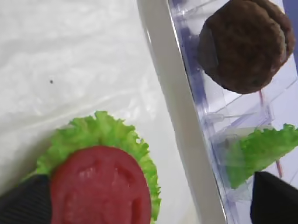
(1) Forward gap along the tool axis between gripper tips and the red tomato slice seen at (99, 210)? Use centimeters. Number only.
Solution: 4.5
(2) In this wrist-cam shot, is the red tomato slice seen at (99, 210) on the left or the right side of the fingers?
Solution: left
